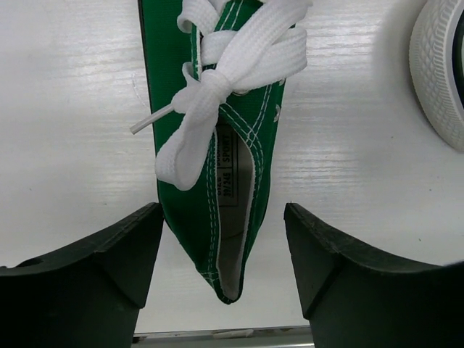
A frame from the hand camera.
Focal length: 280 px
The distance separating the green shoe from the fingertips is 3 inches.
